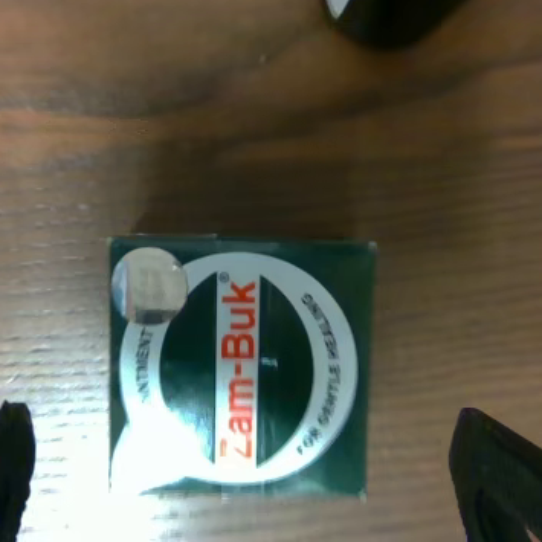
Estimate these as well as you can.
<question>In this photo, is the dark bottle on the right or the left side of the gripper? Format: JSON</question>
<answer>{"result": "right"}</answer>
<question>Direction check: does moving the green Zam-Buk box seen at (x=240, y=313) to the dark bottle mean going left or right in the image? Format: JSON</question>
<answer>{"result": "right"}</answer>
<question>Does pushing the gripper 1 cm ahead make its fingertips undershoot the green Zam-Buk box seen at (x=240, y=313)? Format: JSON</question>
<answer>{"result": true}</answer>
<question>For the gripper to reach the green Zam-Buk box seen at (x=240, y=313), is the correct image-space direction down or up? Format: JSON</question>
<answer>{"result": "up"}</answer>
